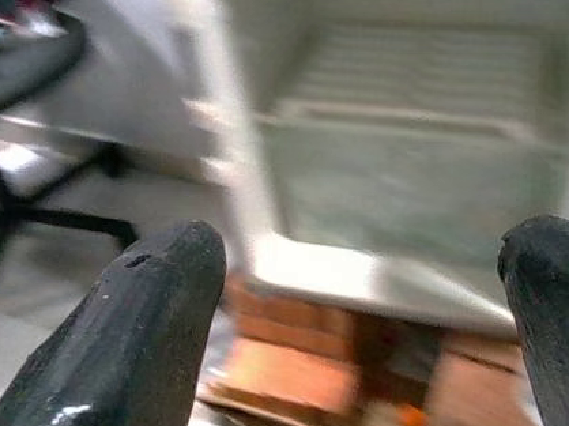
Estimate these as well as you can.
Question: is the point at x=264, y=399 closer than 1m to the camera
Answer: Yes.

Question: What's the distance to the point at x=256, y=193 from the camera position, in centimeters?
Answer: Looks like 73.8cm.

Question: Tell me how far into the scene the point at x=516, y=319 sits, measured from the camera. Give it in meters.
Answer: Approximately 0.096m.

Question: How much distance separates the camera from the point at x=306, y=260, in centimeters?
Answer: It's 80.2cm away.

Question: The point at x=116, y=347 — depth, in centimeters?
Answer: It's 6.4cm away.

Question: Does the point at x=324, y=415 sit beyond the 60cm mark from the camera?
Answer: Yes.

